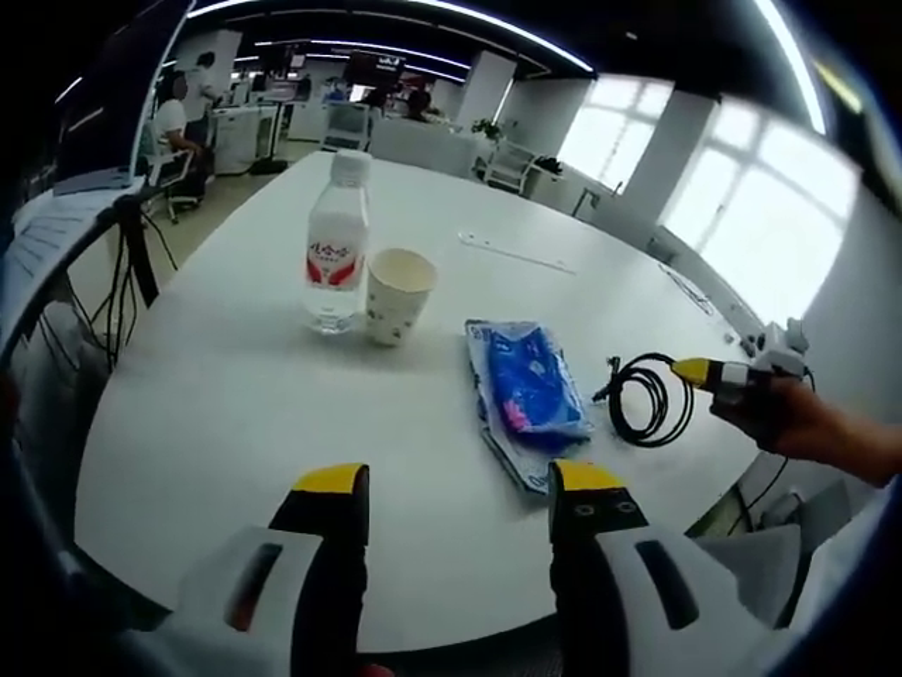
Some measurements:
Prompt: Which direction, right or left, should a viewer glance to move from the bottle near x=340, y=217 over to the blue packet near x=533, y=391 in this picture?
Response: Right.

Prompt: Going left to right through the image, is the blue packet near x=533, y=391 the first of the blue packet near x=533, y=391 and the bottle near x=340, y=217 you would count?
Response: No.

